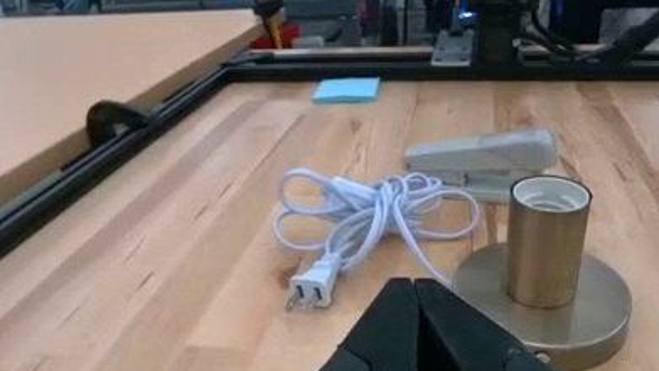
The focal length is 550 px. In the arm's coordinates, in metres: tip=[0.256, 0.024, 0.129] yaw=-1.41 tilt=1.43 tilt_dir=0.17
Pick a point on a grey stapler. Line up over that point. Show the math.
Grey stapler: pixel (477, 164)
Where the gripper would land: below the image
Error right in the image: about 0.064 m
Error up in the image: about 0.293 m
Image right, in the arm's axes = (cos(yaw), sin(yaw)) = (cos(-1.41), sin(-1.41)) = (0.160, -0.987)
Image up, in the arm's axes = (-sin(yaw), cos(yaw)) = (0.987, 0.160)
Move = error right * image right + error up * image up = 0.064 * (0.160, -0.987) + 0.293 * (0.987, 0.160) = (0.299, -0.016) m
New position = tip + move = (0.256, 0.024) + (0.299, -0.016) = (0.555, 0.008) m
Length of the move = sqrt(0.299^2 + (-0.016)^2) = 0.299 m
Lined up to begin with (within 0.02 m)? 0.299 >= 0.02, so no
